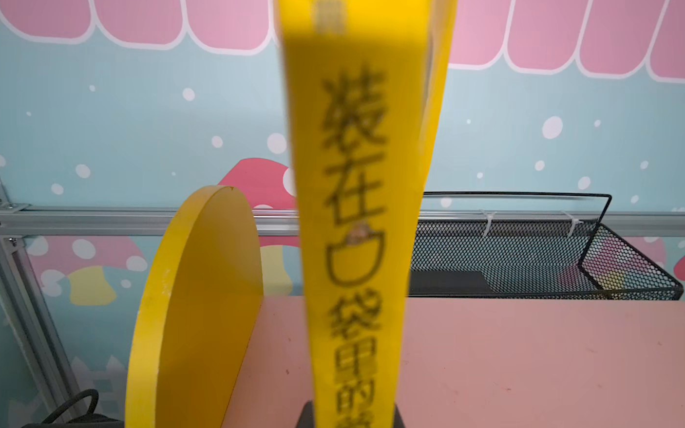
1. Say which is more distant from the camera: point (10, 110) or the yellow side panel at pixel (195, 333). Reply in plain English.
Point (10, 110) is deeper.
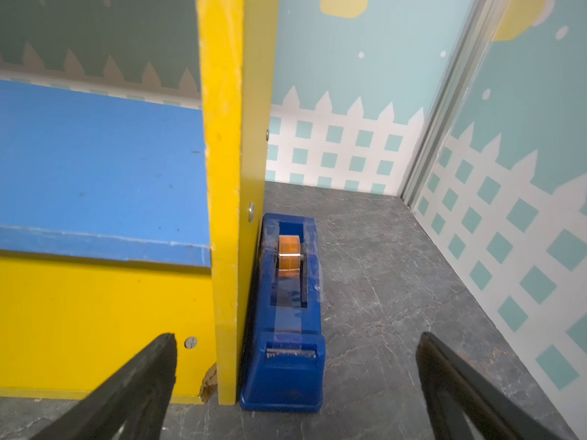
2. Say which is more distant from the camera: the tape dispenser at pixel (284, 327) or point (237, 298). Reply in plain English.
The tape dispenser at pixel (284, 327) is deeper.
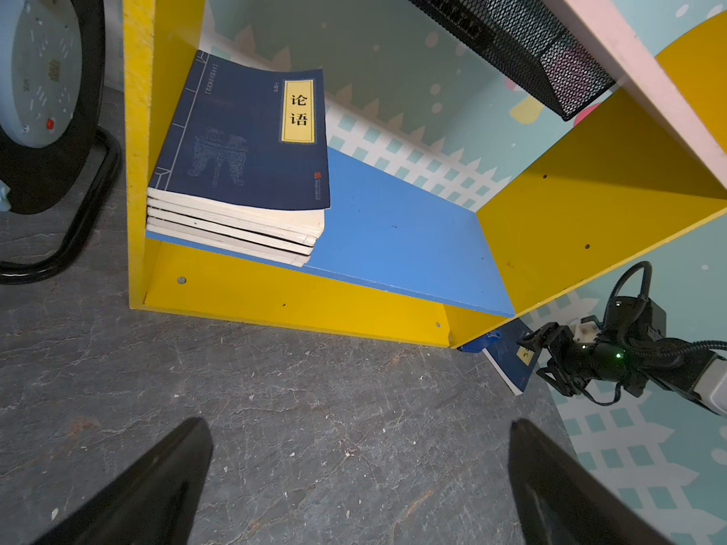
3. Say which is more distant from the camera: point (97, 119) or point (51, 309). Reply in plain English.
Point (97, 119) is deeper.
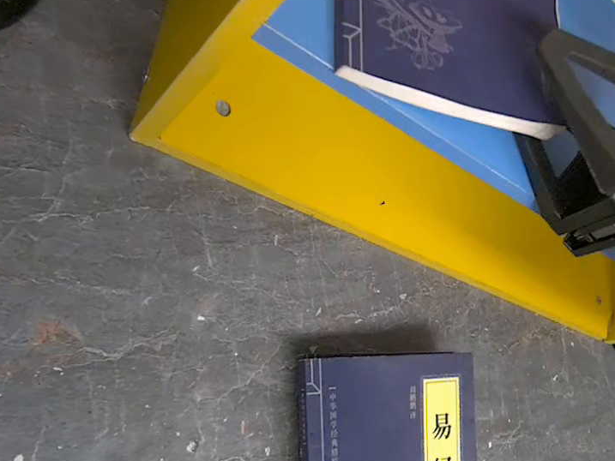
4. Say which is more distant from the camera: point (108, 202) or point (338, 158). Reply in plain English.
Point (338, 158) is deeper.
